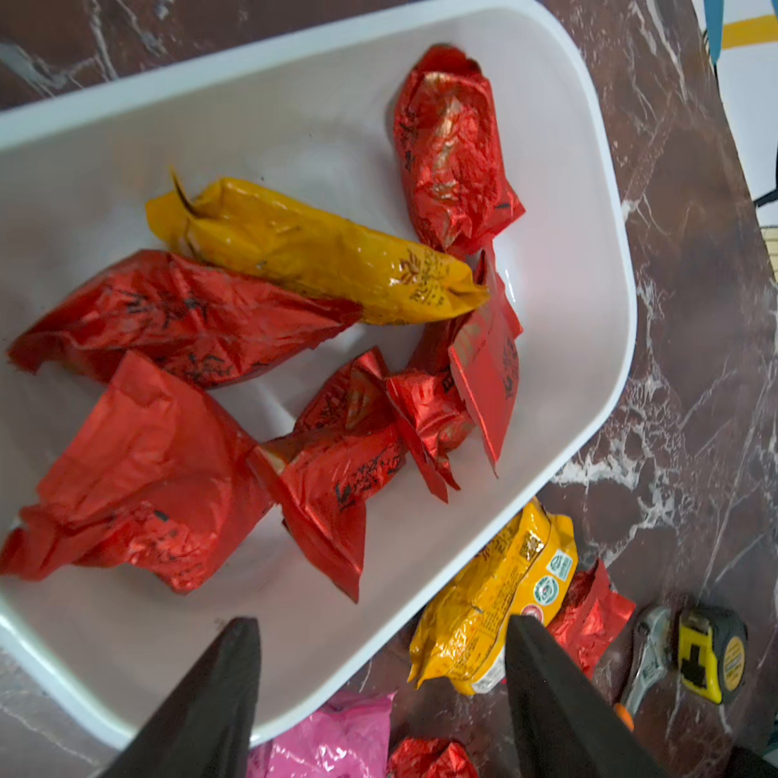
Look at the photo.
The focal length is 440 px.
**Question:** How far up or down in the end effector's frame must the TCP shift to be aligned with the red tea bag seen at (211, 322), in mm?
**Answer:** up by 46 mm

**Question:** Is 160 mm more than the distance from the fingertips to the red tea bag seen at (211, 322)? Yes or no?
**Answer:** yes

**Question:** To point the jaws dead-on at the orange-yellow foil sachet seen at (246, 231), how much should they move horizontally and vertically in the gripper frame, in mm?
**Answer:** left by 36 mm / up by 70 mm

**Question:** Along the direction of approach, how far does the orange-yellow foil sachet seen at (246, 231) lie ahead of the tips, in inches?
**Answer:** 2 in

